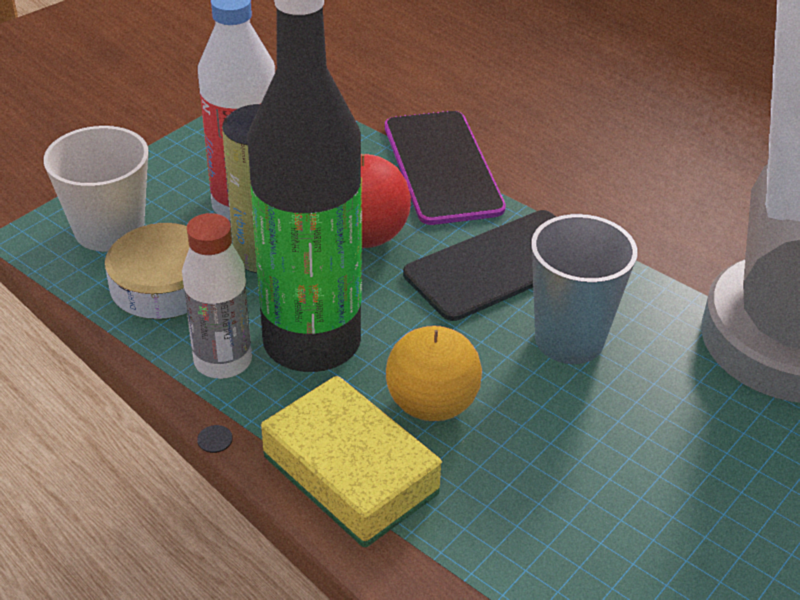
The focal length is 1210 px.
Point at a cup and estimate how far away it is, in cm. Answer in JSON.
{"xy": [103, 201], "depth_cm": 95.7}
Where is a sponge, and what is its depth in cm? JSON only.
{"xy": [351, 460], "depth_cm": 79.5}
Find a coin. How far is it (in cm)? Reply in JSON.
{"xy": [214, 439], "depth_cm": 85.0}
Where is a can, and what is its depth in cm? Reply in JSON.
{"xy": [149, 271], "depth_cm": 93.1}
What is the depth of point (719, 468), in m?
0.842
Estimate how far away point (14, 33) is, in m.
1.262
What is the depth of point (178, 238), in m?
0.962
